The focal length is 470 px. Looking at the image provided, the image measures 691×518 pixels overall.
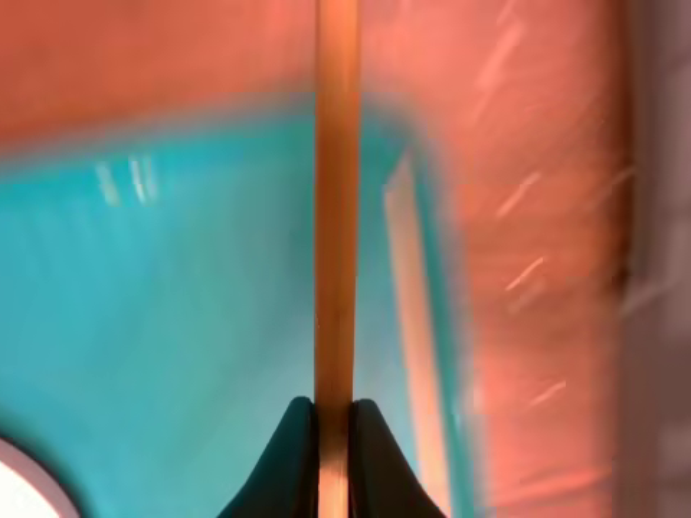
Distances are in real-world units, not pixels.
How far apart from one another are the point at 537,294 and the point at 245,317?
144 millimetres

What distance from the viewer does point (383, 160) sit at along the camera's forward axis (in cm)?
21.4

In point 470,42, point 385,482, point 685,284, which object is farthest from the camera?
point 685,284

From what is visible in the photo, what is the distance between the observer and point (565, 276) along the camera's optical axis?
227mm

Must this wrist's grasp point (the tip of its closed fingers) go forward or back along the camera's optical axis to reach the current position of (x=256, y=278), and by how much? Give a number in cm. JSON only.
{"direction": "forward", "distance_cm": 13.3}

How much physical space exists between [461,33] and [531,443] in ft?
0.679

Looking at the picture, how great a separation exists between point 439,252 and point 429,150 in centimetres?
4.8

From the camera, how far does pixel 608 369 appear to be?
23.8cm

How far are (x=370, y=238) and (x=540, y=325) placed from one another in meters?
0.095

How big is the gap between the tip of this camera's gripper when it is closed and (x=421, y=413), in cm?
16.3

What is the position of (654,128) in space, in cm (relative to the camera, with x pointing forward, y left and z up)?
(20.8, -13.6, 5.7)

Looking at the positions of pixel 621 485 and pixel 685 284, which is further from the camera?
pixel 621 485

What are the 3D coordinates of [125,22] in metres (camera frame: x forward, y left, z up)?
(0.200, 0.096, 0.104)

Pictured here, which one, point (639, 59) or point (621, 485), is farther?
point (621, 485)

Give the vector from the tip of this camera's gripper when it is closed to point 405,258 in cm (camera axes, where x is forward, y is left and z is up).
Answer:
(13.0, -3.1, 3.5)

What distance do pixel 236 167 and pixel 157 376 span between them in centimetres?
11.8

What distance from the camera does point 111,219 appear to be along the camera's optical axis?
8.72 inches

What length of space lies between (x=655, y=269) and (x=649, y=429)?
0.087 metres

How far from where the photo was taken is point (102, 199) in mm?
219

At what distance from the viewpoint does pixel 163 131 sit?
21.1 cm

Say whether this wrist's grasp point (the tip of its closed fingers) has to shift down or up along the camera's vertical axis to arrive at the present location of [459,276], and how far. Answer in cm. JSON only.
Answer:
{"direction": "up", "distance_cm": 2.6}

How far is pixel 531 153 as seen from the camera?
0.212m

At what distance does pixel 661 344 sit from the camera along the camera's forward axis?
0.234 meters

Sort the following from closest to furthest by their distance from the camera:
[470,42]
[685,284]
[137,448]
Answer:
1. [470,42]
2. [685,284]
3. [137,448]

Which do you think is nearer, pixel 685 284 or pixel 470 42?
pixel 470 42

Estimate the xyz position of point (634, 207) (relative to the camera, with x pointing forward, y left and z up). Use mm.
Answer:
(218, -133, 24)

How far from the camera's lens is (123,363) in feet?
0.788
